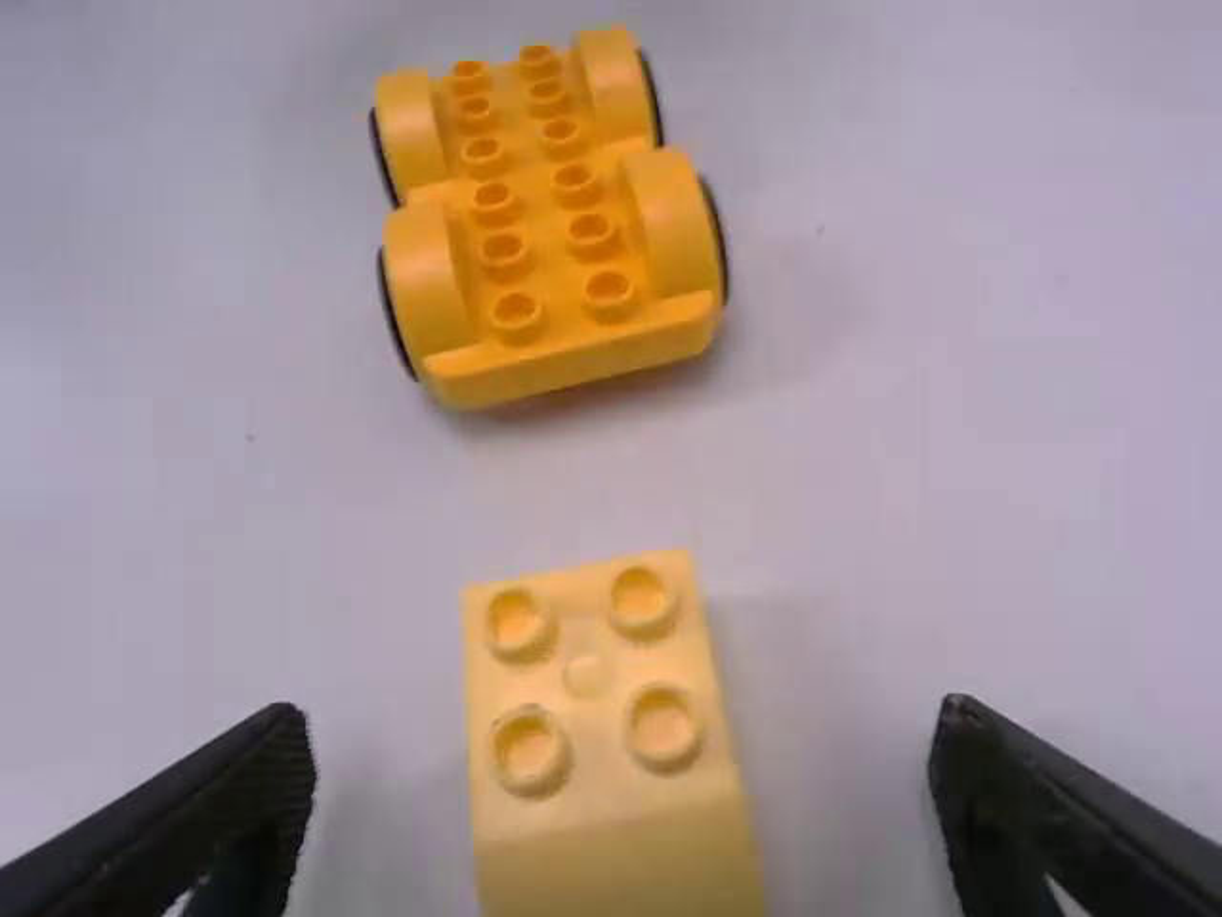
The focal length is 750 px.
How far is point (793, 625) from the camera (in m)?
0.115
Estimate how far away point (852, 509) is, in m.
0.124
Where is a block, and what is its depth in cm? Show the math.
Location: (608, 801)
Endpoints: (471, 772), (729, 729)
Span in the image = √((729 - 471)² + (772 - 729)²) = 262 px
True span ≈ 2.9 cm
Depth = focal length × true span / span in the image = 750 × 2.9 / 262 = 8.3 cm
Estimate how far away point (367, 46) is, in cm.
23.1
